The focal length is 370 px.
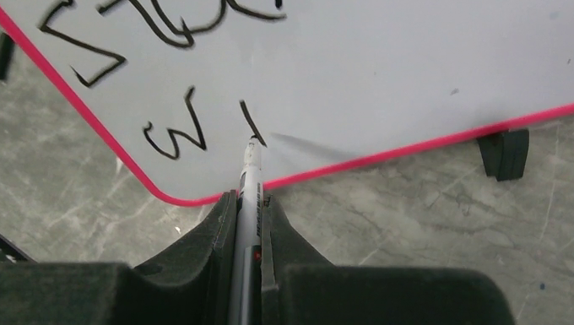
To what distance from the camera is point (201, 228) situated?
103 mm

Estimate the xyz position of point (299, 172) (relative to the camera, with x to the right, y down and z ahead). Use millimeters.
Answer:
(7, 6, 227)

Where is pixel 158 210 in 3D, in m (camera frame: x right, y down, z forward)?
(-0.098, 0.037, 0.274)

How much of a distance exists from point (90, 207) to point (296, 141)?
189 mm

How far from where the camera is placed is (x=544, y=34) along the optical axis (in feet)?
0.550

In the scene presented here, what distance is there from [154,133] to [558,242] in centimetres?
23.7

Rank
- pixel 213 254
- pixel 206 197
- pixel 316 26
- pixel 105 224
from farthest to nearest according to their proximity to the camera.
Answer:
1. pixel 105 224
2. pixel 206 197
3. pixel 316 26
4. pixel 213 254

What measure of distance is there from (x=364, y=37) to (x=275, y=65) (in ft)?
0.138

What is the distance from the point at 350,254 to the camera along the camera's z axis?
24.1 centimetres

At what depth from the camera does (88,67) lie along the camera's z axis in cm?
16.9

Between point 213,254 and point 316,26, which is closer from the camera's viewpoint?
point 213,254

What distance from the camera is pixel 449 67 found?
0.178 meters

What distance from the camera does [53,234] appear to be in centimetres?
29.4

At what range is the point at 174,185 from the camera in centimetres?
23.1

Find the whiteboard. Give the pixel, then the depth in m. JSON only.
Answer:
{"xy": [425, 47], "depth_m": 0.170}

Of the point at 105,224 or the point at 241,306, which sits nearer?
the point at 241,306

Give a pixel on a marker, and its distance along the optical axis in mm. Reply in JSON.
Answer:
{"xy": [250, 176], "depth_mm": 155}

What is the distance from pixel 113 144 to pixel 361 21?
147 mm

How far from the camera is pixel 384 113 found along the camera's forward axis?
0.643 ft
